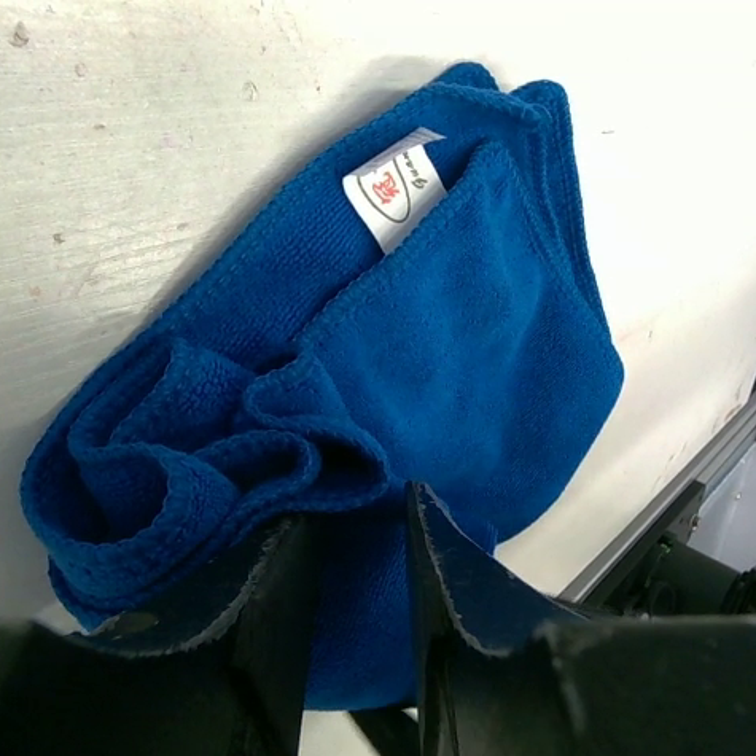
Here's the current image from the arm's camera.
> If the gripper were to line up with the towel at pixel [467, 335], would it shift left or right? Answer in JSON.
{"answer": "right"}
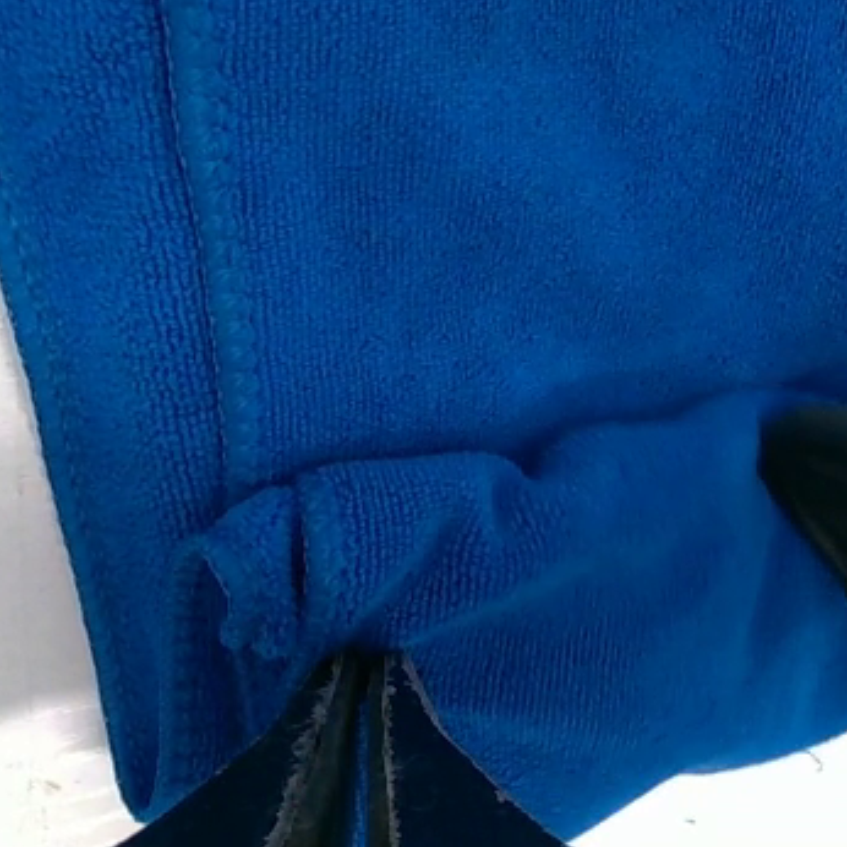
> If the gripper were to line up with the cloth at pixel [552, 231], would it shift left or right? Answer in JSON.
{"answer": "right"}
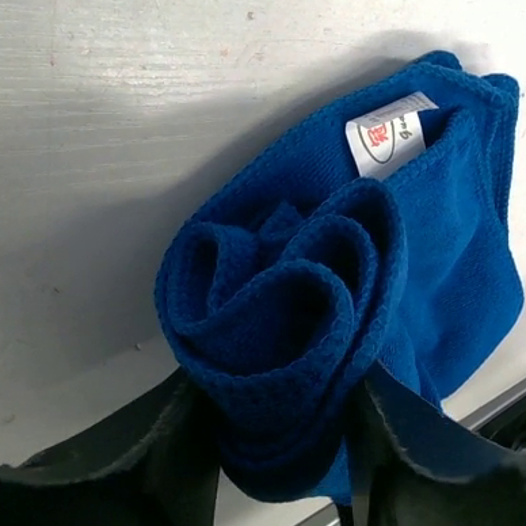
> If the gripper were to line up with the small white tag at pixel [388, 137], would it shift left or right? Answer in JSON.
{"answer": "right"}
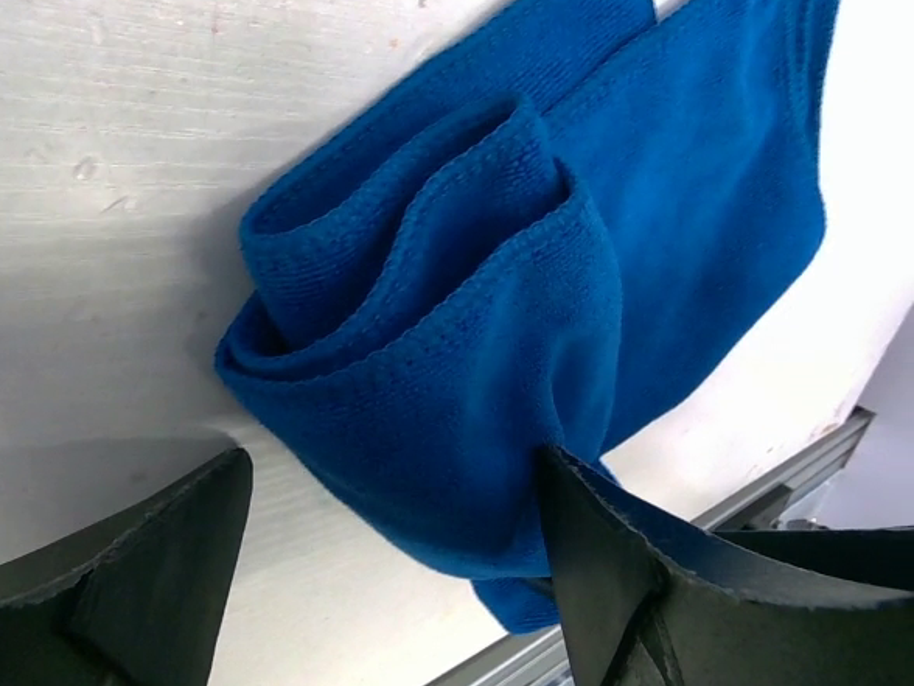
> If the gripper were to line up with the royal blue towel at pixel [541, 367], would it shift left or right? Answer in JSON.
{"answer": "right"}
